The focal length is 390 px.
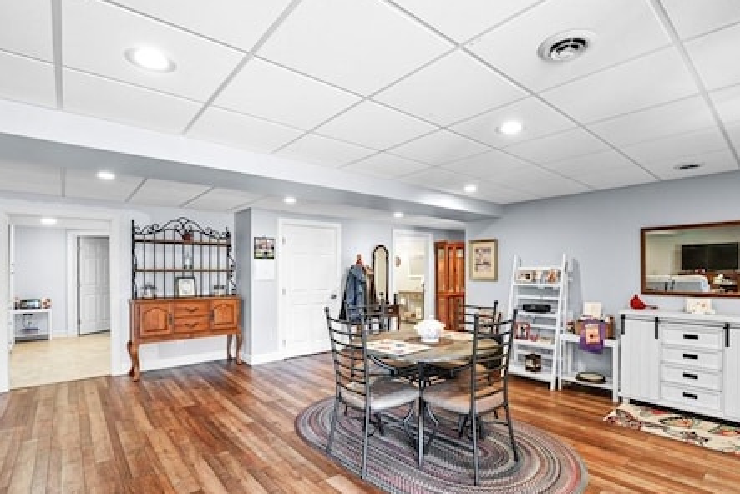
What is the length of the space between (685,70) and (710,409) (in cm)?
308

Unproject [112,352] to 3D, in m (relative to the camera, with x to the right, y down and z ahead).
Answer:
(-3.32, 1.42, 5.29)

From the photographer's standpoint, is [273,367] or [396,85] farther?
[273,367]

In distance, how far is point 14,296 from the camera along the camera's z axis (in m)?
7.94

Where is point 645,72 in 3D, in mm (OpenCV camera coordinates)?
(1341, -836, 1820)

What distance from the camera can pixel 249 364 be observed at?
5.68m

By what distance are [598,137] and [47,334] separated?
9823mm

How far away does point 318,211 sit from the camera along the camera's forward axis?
5.92m

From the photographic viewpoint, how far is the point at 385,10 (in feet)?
4.86

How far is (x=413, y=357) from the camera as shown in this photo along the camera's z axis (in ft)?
8.80

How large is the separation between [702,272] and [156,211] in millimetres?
6625

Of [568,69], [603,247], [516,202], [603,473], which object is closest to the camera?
[568,69]

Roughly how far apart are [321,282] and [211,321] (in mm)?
1742

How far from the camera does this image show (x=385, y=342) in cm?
323

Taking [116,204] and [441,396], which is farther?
[116,204]

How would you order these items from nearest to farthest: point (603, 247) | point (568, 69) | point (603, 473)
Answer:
point (568, 69) < point (603, 473) < point (603, 247)

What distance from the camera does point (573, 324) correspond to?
4.40m

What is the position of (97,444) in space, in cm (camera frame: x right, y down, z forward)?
(-213, 158, 317)

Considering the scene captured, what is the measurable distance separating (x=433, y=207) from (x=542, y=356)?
2359 millimetres

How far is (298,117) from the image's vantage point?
249 centimetres

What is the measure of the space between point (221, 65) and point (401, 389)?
238cm

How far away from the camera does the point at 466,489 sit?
2299 mm
